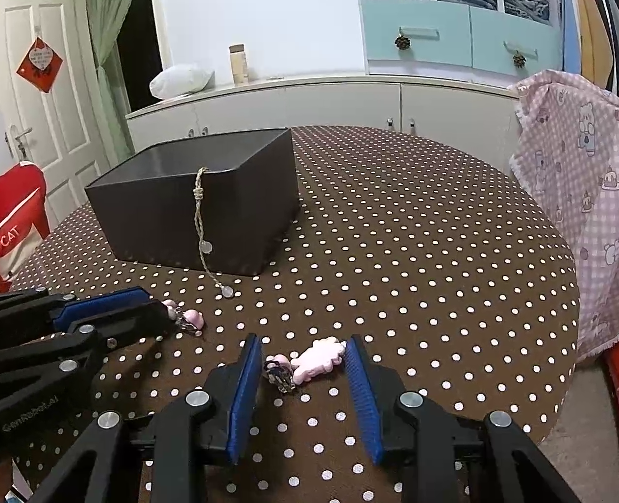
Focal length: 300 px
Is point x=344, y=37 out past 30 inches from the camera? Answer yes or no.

Yes.

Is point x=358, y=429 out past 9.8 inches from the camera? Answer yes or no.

No.

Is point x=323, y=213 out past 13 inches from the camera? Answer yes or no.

No.

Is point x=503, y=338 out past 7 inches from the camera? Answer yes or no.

No.

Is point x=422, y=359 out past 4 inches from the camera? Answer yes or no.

Yes.

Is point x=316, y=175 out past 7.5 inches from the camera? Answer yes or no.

Yes.

